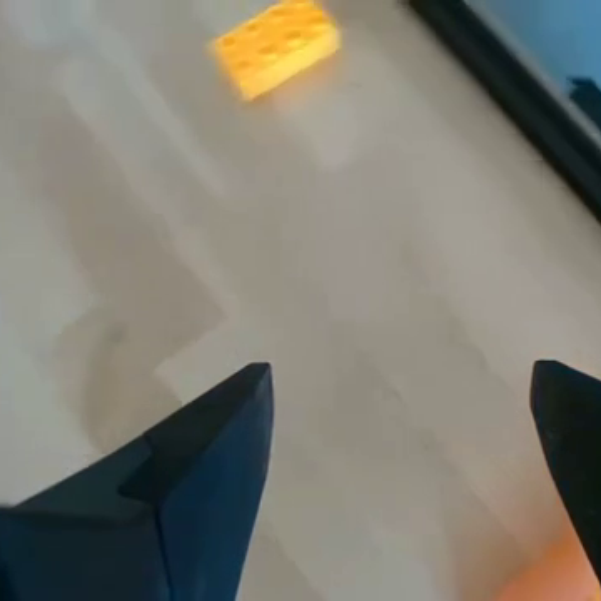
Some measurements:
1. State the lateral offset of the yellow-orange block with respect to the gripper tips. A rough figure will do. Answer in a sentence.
The left/right gap between the gripper fingers and the yellow-orange block measures 2 inches to the left.
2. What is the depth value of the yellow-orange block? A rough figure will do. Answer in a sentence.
The distance between the lens and the yellow-orange block is 12 inches.
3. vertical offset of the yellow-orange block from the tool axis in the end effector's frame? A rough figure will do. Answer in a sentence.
In the eye-in-hand camera, the up/down gap between the gripper's aim and the yellow-orange block is 3 inches up.
